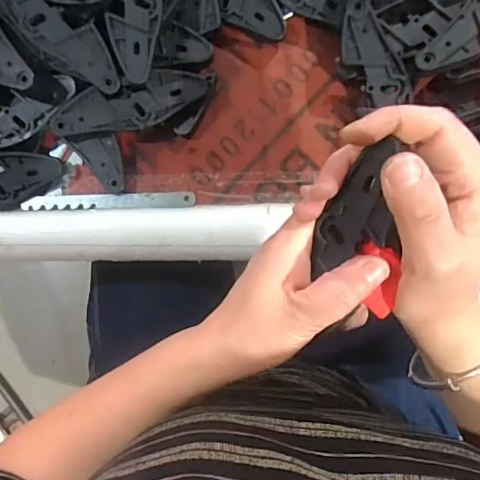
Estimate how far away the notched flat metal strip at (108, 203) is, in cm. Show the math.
Opposite edges: (26, 202), (196, 201)
Real size ≈ 14.5 cm
Size in the image = √((196 − 26)² + (202 − 201)²) = 170 px
Focal length ≈ 470 px
Distance = focal length × real size ÷ size in the image = 470 × 14.5 ÷ 170 = 40.1 cm
